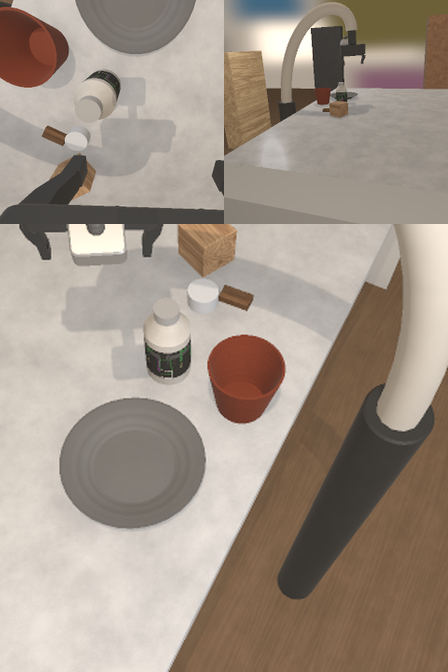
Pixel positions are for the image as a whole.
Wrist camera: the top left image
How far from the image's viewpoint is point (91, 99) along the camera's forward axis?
0.656ft

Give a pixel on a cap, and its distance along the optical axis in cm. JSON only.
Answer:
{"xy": [78, 138], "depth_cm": 33.3}

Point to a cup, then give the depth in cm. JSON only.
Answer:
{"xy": [21, 46], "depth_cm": 28.1}

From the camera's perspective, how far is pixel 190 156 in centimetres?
34.5

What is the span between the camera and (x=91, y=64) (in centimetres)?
29.7

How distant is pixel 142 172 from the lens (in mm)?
378

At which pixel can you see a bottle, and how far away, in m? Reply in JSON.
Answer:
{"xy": [97, 96], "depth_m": 0.212}

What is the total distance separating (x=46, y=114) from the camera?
34.8cm

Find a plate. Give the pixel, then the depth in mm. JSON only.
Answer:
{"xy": [136, 8], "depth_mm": 249}

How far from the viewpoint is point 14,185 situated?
438 millimetres

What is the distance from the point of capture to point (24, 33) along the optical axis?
0.906ft

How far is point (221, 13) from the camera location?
235 mm

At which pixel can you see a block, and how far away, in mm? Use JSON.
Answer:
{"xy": [54, 136], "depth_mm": 351}

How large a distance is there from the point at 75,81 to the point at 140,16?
149 mm

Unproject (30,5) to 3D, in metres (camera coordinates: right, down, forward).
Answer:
(-0.117, -0.157, 0.275)

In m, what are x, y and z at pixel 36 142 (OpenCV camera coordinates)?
(-0.149, 0.063, 0.379)
